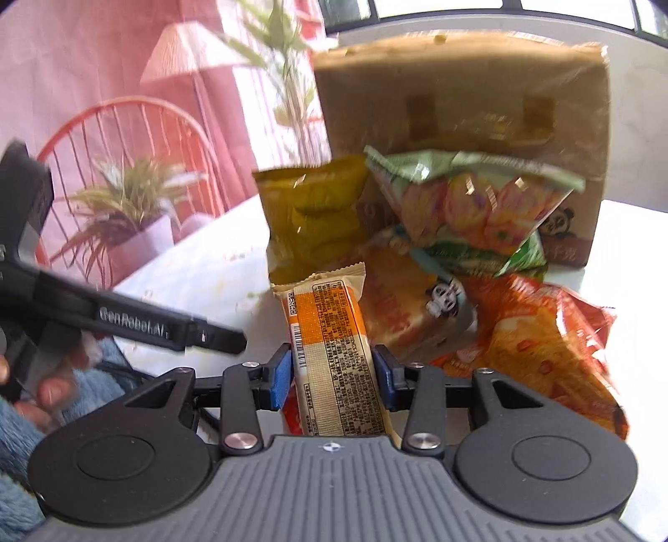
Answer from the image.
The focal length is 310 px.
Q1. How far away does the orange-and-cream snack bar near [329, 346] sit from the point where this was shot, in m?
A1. 0.126 m

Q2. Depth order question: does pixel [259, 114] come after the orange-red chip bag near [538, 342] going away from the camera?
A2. yes

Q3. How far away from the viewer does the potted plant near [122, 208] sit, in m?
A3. 0.448 m

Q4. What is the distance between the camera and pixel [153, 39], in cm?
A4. 38.3 cm

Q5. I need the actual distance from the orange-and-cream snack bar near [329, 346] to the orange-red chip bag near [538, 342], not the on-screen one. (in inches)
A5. 4.3 in

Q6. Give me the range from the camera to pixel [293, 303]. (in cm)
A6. 14.3 cm

